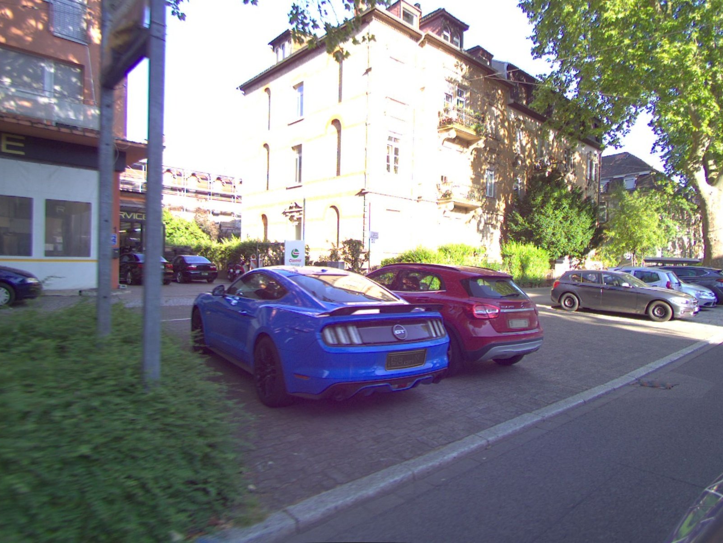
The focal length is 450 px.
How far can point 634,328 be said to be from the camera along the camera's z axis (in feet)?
37.8

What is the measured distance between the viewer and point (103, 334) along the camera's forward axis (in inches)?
142

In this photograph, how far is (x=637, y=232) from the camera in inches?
1532

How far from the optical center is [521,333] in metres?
5.96

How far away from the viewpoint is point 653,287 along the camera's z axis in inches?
544

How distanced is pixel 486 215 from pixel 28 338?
27.3 metres

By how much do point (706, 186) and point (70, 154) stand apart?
28.4 m

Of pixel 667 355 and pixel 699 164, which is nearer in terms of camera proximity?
pixel 667 355

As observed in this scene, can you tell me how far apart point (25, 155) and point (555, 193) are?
26253 millimetres

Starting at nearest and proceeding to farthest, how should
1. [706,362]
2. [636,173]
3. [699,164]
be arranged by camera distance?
1. [706,362]
2. [699,164]
3. [636,173]

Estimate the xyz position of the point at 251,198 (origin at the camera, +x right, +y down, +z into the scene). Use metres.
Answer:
(-7.58, -4.82, 30.65)

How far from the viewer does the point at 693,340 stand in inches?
391

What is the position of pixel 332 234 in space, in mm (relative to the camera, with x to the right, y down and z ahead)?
(-1567, -1936, 24099)

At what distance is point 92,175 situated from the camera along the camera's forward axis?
14.1m

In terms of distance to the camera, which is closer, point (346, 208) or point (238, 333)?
point (238, 333)

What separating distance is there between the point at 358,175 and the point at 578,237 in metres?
14.3

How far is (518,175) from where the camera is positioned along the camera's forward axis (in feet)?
105

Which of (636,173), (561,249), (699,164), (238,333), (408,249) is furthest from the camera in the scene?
(636,173)

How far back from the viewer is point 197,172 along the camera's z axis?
5194cm

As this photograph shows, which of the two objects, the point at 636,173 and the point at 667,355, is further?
the point at 636,173

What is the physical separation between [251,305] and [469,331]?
2.75 meters

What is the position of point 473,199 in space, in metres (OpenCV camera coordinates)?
(6.35, -3.90, 25.40)

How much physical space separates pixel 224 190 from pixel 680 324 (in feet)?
158
